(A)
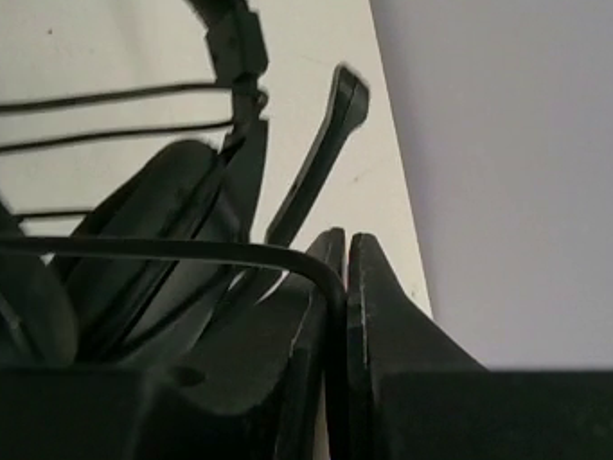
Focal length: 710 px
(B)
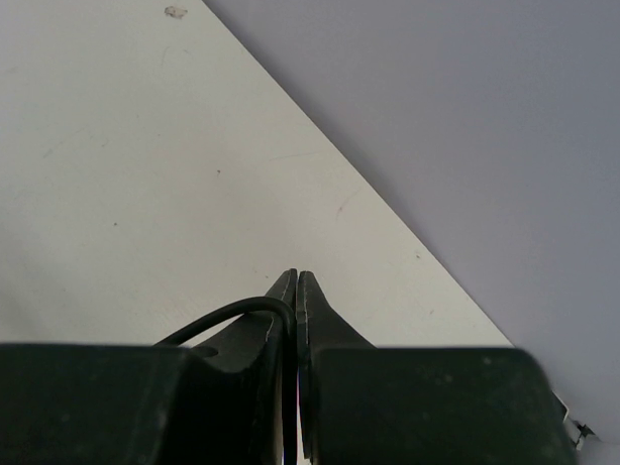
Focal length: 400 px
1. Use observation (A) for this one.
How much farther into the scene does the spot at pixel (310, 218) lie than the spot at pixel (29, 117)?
15.5 centimetres farther.
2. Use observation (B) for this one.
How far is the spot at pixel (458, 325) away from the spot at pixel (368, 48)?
About 39.0 centimetres, straight-line.
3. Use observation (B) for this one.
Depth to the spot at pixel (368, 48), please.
It's roughly 46.8 centimetres from the lens.
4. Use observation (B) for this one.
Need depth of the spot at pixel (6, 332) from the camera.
39.4 centimetres.
